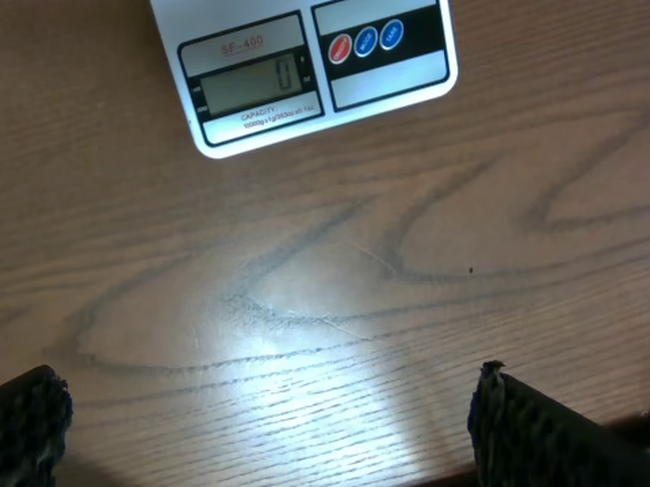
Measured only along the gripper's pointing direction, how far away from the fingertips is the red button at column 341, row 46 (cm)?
Approx. 18.6 centimetres.
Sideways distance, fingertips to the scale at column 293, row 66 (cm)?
Best guess: 1.1 centimetres right.
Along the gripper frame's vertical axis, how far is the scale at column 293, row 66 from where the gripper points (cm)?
It's 5.4 centimetres up in the gripper's frame.
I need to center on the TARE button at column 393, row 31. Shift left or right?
The answer is right.
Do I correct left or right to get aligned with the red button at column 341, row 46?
Right, no doubt.
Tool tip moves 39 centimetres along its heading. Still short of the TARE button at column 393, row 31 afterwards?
no
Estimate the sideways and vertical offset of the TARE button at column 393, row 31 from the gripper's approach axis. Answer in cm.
Go 6.4 centimetres right and 7.1 centimetres up.
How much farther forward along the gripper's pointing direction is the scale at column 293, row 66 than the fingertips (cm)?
18.2 centimetres or so.
